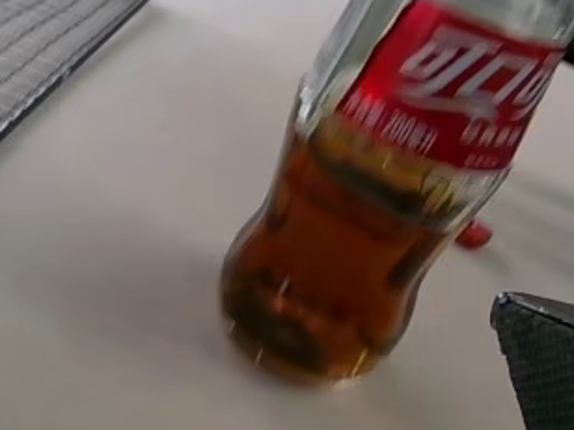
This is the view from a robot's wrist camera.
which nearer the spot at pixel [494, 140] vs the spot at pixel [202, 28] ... spot at pixel [494, 140]
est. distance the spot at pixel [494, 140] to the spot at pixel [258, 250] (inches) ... 2.9
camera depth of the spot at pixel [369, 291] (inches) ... 8.3
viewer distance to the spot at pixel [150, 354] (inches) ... 8.1
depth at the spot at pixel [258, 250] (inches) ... 8.7
